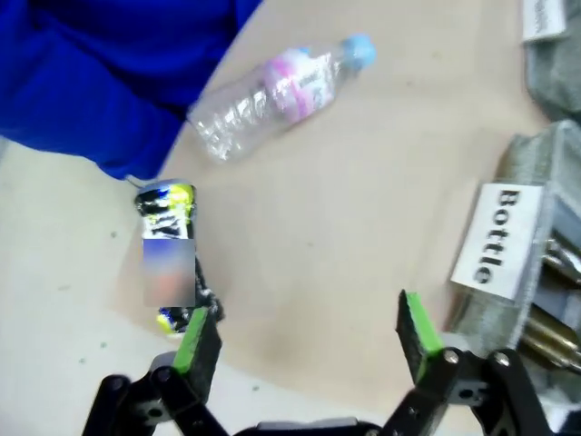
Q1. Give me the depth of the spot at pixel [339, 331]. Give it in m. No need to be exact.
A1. 0.28 meters

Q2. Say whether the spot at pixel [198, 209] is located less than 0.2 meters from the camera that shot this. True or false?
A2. False

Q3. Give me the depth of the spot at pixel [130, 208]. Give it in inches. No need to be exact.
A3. 41 inches

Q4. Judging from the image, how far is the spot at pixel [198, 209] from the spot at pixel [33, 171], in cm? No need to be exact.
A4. 119 centimeters

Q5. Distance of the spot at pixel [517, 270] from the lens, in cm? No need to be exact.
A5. 24 centimeters

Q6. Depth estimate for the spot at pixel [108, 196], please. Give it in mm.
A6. 1033 millimeters

